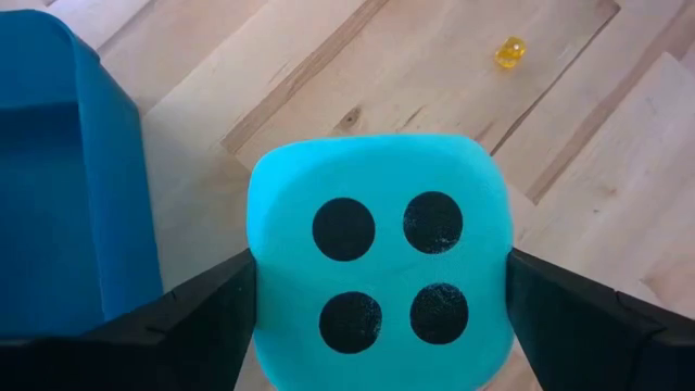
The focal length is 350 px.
**Question:** the move, not forward, that aims the claw at the teal die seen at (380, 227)? Answer in a sentence.
**Answer:** That's 0.2 cm to the left and 1.5 cm up.

**Question:** left or right to line up w/ the blue tray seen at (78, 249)? Tell me briefly.
**Answer:** Left, I think.

**Question:** What depth would a depth sensor at the camera report for the teal die? Tell me briefly.
**Answer:** Somewhere near 9.7 cm.

**Question:** find the forward offset of the blue tray from the fingertips along the tool axis
Tell me briefly.
**Answer:** 8.2 cm from the fingertips.

